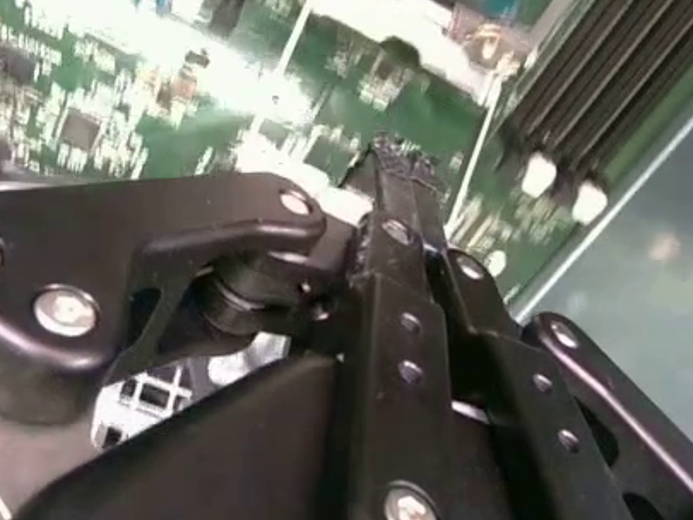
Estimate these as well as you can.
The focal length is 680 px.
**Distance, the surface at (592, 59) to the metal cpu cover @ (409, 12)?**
5.9 centimeters

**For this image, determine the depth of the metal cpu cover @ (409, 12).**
18.8 centimeters

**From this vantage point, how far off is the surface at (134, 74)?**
20.2 centimeters

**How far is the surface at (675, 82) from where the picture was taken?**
20.5 centimeters

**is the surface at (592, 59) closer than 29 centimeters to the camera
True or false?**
True

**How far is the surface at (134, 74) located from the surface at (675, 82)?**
16.5 centimeters

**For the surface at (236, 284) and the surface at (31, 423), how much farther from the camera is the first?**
4.0 centimeters

